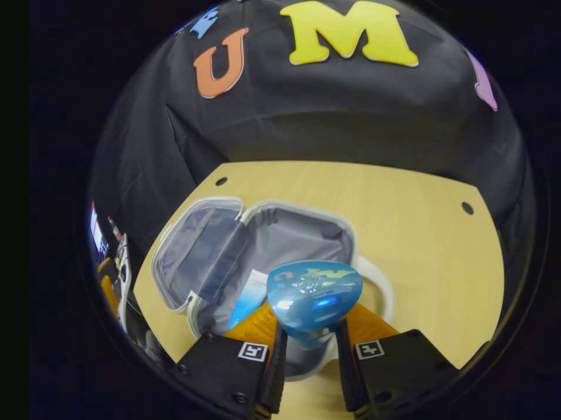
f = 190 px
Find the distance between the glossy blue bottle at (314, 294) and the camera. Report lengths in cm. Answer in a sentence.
The glossy blue bottle at (314, 294) sits 8.5 centimetres from the camera.
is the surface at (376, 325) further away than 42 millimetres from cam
Yes
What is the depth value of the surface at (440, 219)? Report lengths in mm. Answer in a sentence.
The z-distance from the camera to the surface at (440, 219) is 325 millimetres.
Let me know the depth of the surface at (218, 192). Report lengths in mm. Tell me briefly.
The surface at (218, 192) sits 641 millimetres from the camera.
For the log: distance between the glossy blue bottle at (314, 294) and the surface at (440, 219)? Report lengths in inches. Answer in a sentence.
The distance of the glossy blue bottle at (314, 294) from the surface at (440, 219) is about 16.5 inches.
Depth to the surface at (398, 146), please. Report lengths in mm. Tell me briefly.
The surface at (398, 146) is at a depth of 494 millimetres.
